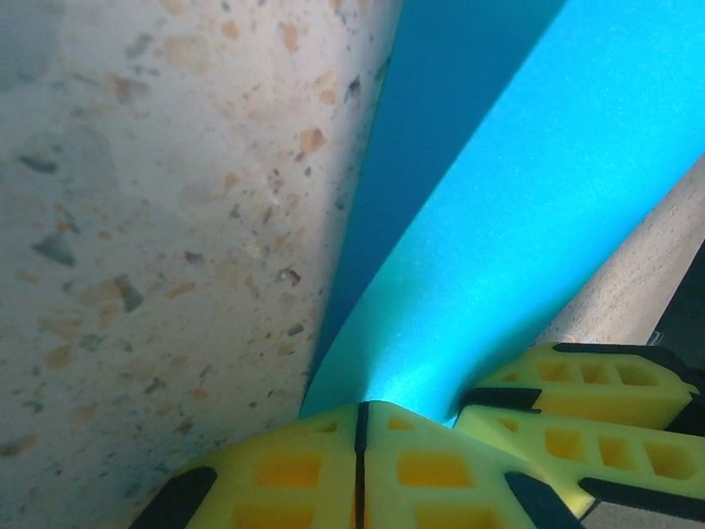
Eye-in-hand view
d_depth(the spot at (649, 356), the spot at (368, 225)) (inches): 2.9
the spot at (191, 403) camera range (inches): 2.4
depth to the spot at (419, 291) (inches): 3.1
